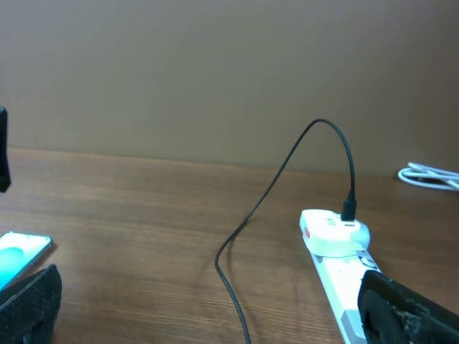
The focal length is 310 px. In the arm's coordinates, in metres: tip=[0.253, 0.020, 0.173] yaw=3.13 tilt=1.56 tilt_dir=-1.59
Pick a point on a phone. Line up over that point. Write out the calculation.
Phone: at (4, 261)
Spot straight below the gripper: below the picture
Gap right in the picture ≈ -0.226 m
Gap up in the picture ≈ 0.200 m
Picture right, in the arm's axes = (cos(yaw), sin(yaw)) = (cos(3.13), sin(3.13)) = (-1.000, 0.012)
Picture up, in the arm's axes = (-sin(yaw), cos(yaw)) = (-0.012, -1.000)
Move = gap right · picture right + gap up · picture up = -0.226 · (-1.000, 0.012) + 0.200 · (-0.012, -1.000) = (0.224, -0.203) m
Target = tip + move = (0.253, 0.020) + (0.224, -0.203) = (0.477, -0.183) m
Distance to move = √(0.224² + (-0.203)²) = 0.302 m
Lined up before moving (within 0.02 m)? 0.302 ≥ 0.02, so no
